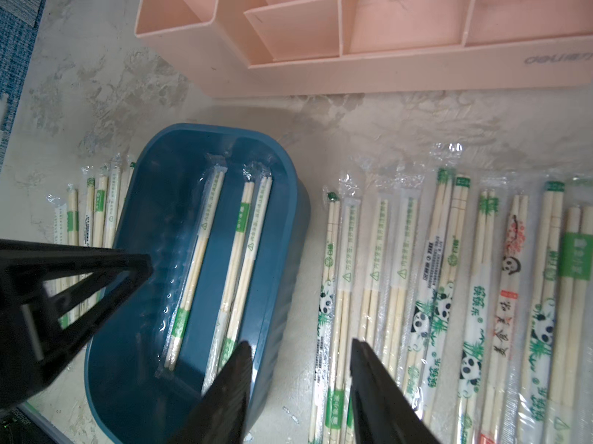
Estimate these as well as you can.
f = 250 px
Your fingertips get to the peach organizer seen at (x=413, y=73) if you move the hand 8.1 cm right, 9.6 cm up and 15.0 cm forward.
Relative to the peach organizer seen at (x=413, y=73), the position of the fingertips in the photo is lower.
